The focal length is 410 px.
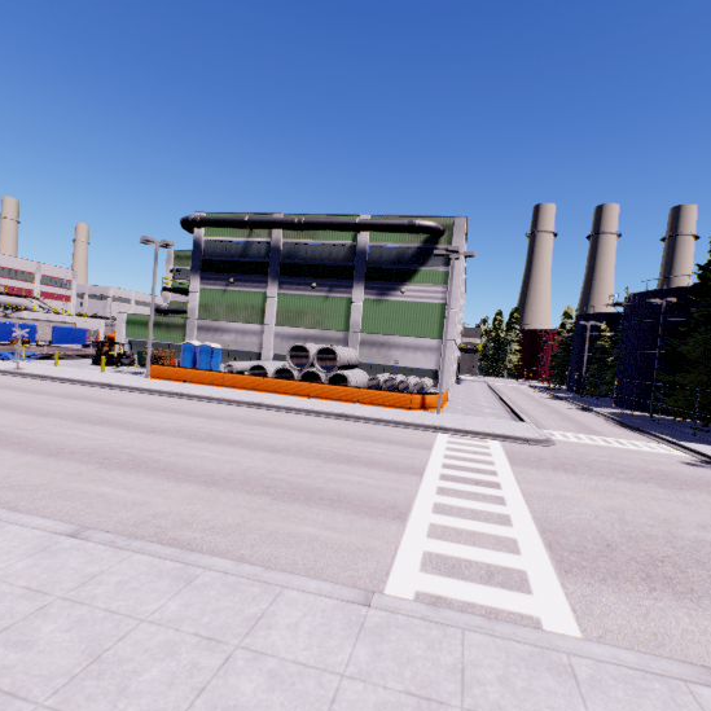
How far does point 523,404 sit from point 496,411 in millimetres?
6995

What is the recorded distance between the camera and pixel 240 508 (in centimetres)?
919

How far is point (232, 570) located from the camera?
6.17 metres

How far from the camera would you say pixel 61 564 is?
6053mm

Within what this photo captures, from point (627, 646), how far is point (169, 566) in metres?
6.62

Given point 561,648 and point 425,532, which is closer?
point 561,648

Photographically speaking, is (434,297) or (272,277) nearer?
(434,297)

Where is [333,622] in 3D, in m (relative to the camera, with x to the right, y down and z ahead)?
(-0.28, 3.39, 5.20)

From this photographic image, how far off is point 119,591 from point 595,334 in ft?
220

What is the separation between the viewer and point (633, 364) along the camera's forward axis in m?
42.1

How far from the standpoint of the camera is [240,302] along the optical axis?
38780mm

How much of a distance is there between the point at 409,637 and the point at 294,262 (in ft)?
115

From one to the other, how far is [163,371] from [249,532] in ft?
81.7

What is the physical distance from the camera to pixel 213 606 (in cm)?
534

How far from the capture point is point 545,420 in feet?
94.1

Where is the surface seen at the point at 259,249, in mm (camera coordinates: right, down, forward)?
(-8721, -9718, 38427)

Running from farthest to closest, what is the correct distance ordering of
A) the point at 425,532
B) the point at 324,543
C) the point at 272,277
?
the point at 272,277, the point at 425,532, the point at 324,543

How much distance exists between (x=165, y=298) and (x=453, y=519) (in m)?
58.9

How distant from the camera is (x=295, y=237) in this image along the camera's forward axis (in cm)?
3743

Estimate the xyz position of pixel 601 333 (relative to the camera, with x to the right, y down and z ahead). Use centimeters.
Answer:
(3400, -306, 5626)

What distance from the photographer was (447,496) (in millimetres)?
11062

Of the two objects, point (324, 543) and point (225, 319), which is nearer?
point (324, 543)

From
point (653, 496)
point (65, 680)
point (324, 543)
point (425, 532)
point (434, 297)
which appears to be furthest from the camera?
point (434, 297)
